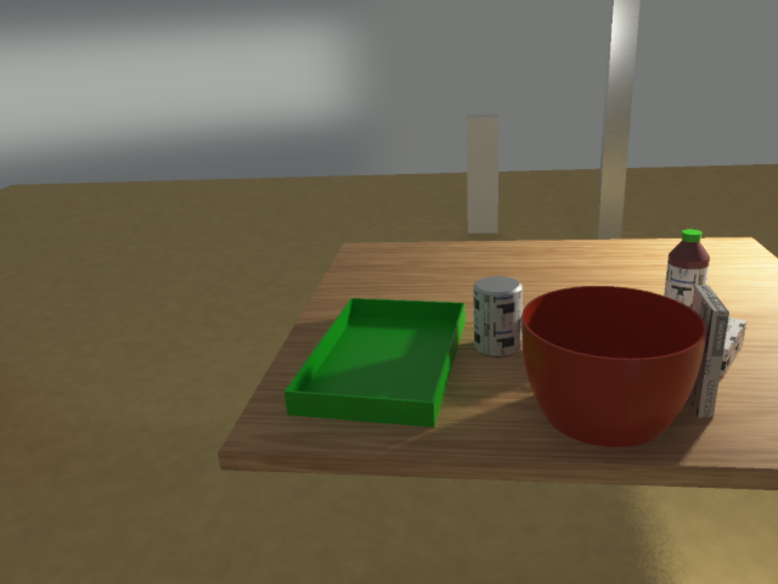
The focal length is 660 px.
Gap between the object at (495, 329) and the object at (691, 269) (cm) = 29.6
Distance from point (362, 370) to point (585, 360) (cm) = 37.4
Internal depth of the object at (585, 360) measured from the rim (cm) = 12.8
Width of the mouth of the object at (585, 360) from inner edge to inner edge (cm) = 21.0
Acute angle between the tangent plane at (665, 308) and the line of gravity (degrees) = 1
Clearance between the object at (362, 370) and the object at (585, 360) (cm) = 11.5
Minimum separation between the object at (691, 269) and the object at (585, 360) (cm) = 25.7
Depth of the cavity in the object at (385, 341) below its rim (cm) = 3.4
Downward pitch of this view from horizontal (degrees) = 22
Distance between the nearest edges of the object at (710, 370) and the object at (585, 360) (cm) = 0.8
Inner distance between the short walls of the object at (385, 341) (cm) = 31.8
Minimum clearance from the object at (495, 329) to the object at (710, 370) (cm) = 23.7
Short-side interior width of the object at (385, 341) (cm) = 19.8
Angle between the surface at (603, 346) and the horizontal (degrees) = 74
